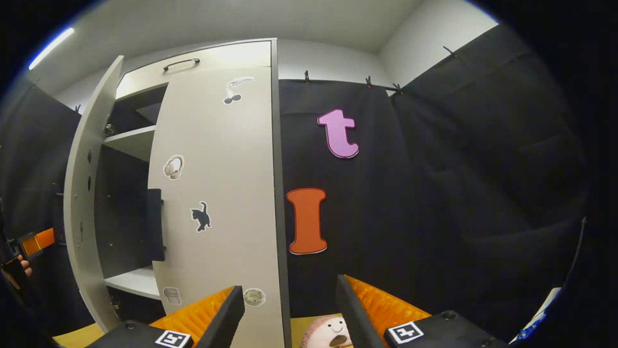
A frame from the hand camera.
dist the surface at column 301, row 42 to the pink plush toy near column 327, row 335	2494 mm
farthest of the pink plush toy near column 327, row 335 and the surface at column 383, row 132	the surface at column 383, row 132
lens-to-surface at column 409, row 114 distance	1019 mm
closer to viewer the surface at column 195, row 63 vs the surface at column 312, row 122	the surface at column 195, row 63
